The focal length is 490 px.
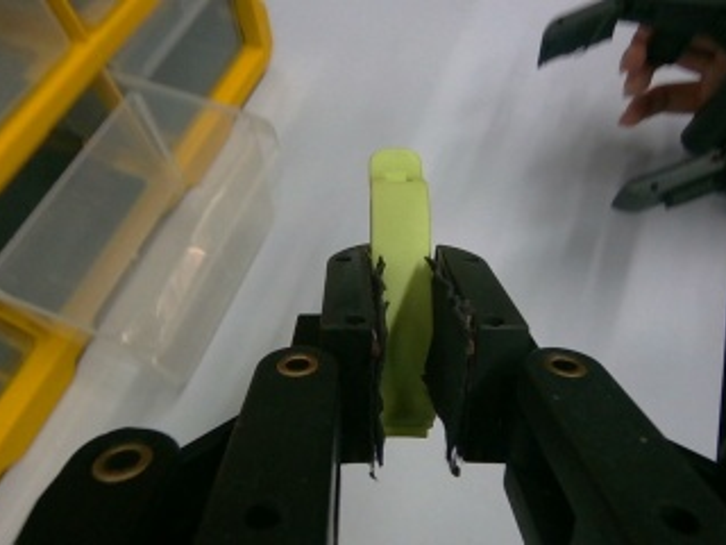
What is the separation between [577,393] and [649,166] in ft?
1.075

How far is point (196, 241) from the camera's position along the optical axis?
19.8 centimetres

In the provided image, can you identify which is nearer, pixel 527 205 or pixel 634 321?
pixel 634 321

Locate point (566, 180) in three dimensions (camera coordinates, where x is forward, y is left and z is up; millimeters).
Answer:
(331, -136, 62)

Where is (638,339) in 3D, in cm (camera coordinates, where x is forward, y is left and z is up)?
(28.4, -15.8, -3.9)

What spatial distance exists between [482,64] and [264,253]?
0.223 m

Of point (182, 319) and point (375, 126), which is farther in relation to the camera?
point (375, 126)

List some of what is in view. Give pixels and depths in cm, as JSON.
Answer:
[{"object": "small yellow-green plastic block", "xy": [400, 244], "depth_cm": 9.6}]

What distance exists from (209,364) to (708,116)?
0.288 m

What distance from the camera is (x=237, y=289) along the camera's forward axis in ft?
0.959

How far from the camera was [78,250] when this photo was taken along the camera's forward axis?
24.2 cm

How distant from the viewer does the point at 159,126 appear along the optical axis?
25.7 centimetres

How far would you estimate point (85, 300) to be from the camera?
0.266 meters

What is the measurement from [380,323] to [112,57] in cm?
22.7

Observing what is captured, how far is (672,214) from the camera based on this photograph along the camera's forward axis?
31.9cm

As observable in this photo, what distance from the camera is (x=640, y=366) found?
277mm

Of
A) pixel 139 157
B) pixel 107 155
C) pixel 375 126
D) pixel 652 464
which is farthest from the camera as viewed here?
pixel 375 126

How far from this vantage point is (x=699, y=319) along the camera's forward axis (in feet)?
0.947
